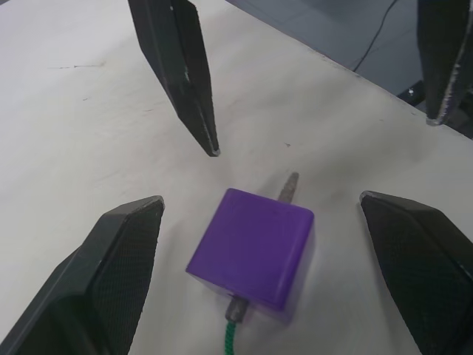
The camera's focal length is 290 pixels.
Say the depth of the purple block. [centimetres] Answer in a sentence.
I'd say 8.1 cm.
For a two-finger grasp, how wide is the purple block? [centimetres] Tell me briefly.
About 2.8 cm, judging by the image.
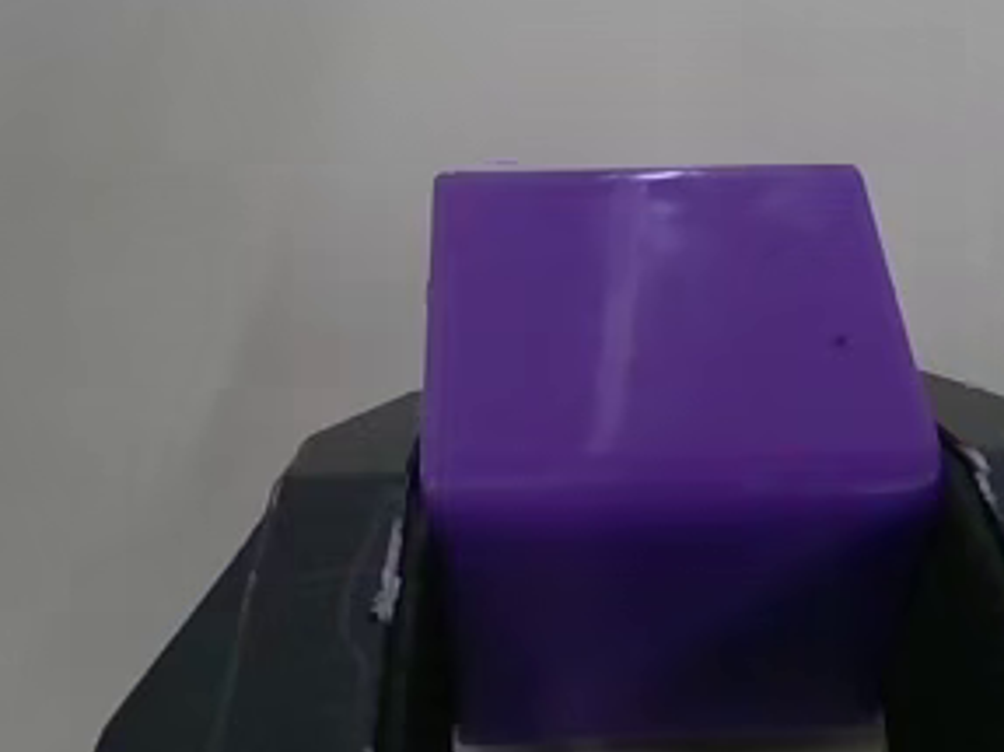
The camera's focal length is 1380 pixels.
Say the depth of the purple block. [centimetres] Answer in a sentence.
I'd say 7.8 cm.
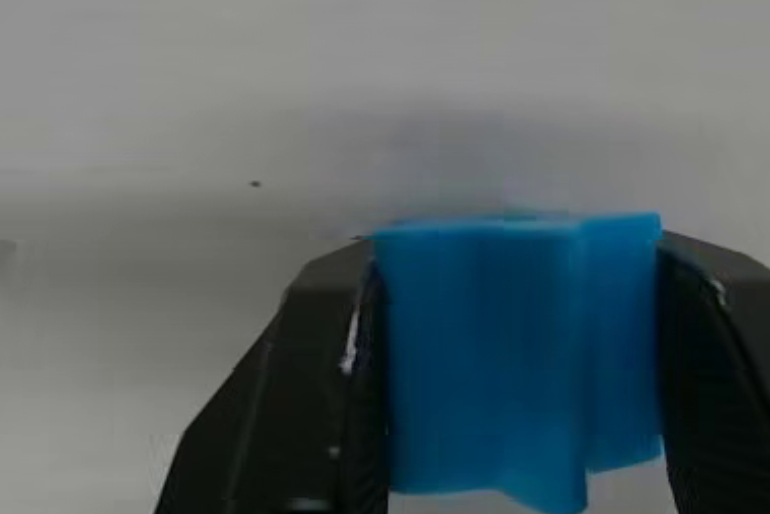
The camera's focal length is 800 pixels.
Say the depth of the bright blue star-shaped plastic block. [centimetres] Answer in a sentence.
I'd say 8.2 cm.
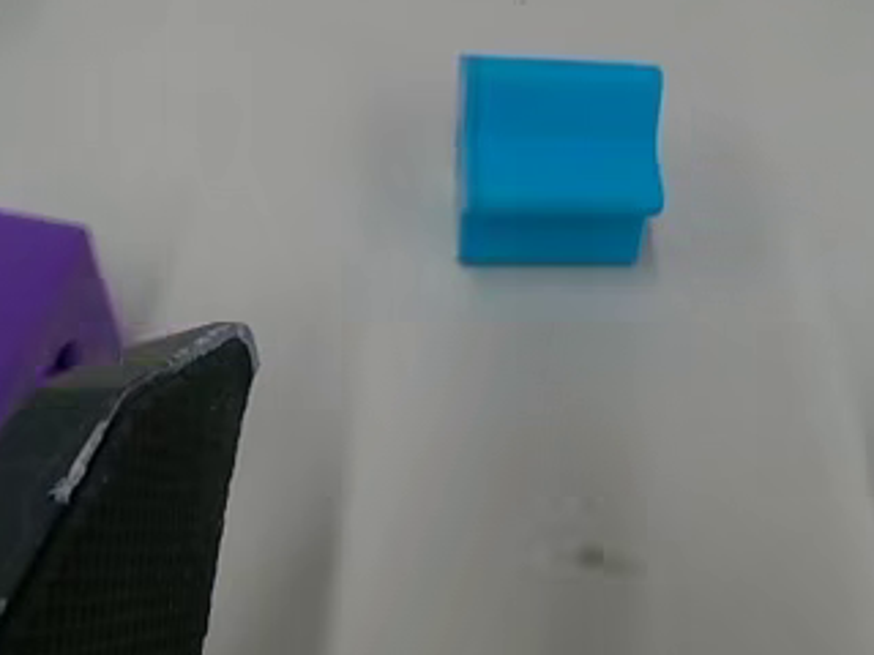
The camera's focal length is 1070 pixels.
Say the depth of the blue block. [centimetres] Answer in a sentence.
I'd say 15.5 cm.
